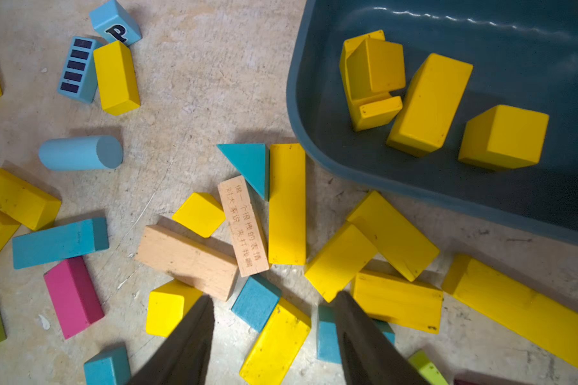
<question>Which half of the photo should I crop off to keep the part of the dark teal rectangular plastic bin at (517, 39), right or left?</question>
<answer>Left</answer>
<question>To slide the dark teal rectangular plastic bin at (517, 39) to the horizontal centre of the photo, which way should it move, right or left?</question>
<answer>Left</answer>
